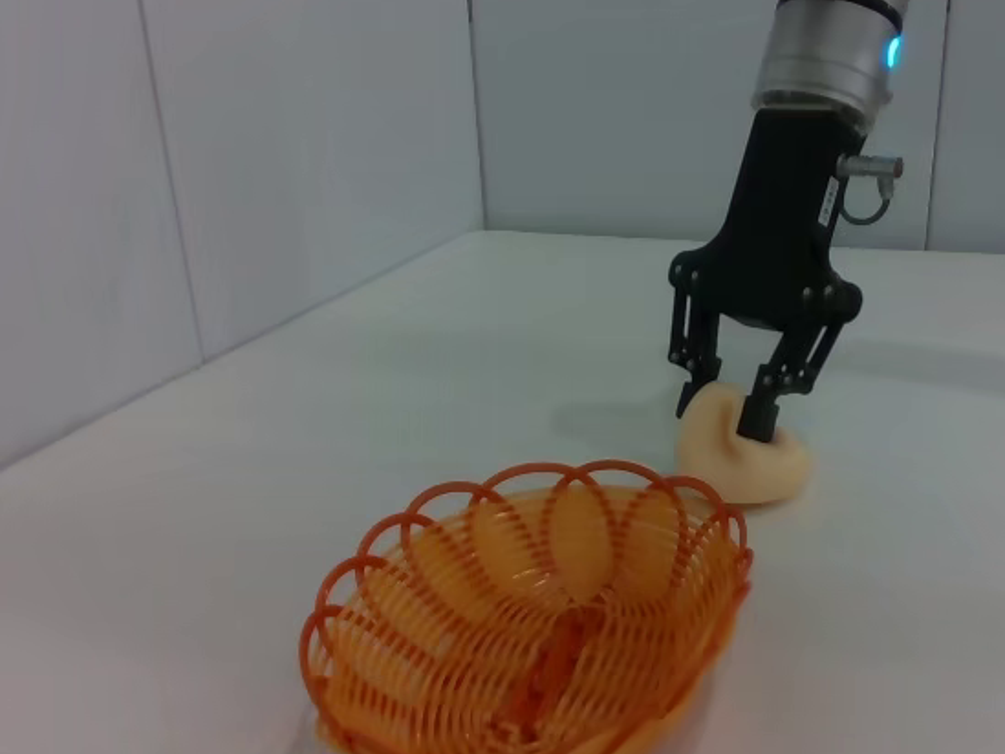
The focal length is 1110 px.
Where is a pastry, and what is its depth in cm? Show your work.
Location: (764, 467)
Opposite edges: (683, 413), (802, 490)
Apparent size = √((802 - 683)² + (490 - 413)²) = 142 px
Real size ≈ 6.5 cm
Depth = focal length × real size / apparent size = 1110 × 6.5 / 142 = 50.8 cm
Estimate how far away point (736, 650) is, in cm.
40.2
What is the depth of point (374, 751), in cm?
29.4
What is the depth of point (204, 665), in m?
0.402
